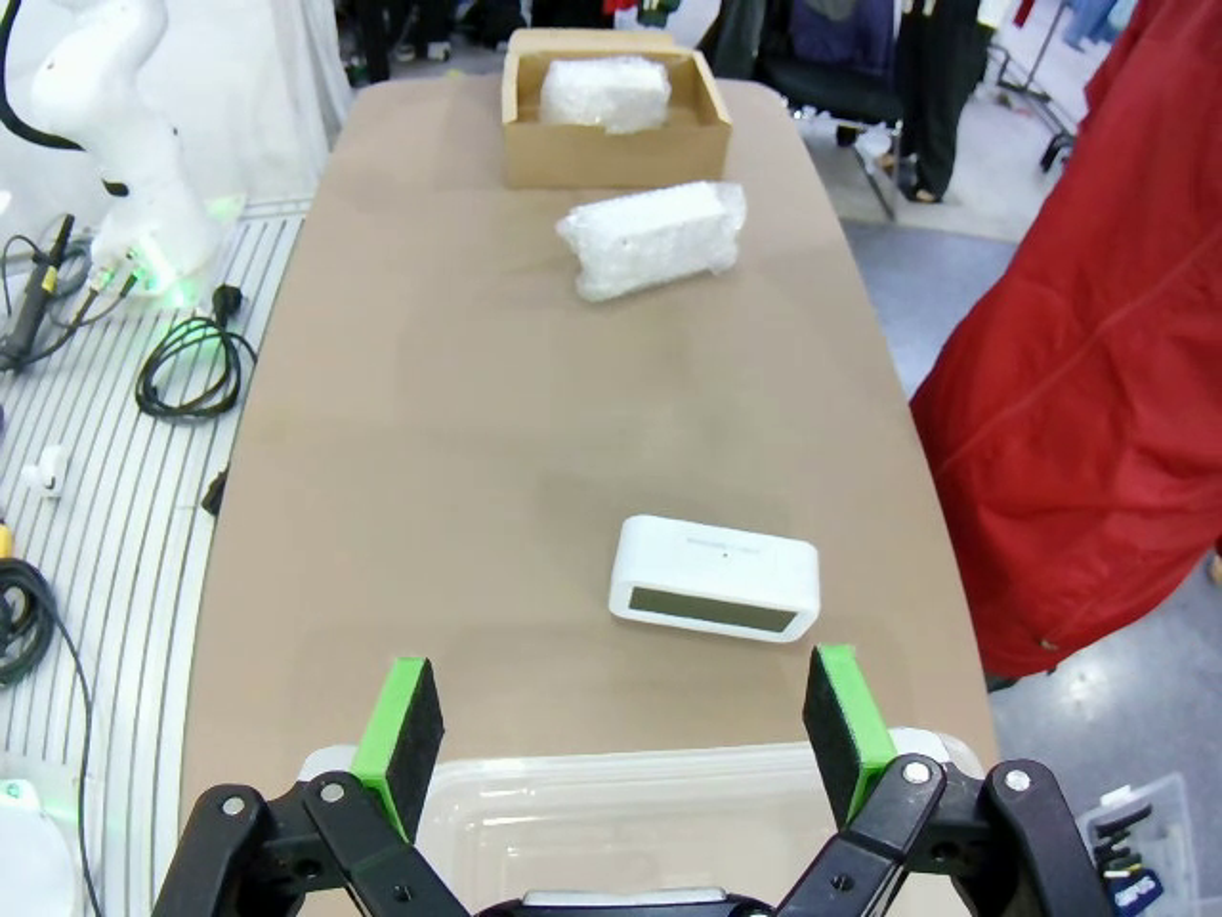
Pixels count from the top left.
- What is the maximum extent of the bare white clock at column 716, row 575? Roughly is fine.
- 13 cm
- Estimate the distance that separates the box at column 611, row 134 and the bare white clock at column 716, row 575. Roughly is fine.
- 49 cm
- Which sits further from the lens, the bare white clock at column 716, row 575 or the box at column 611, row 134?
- the box
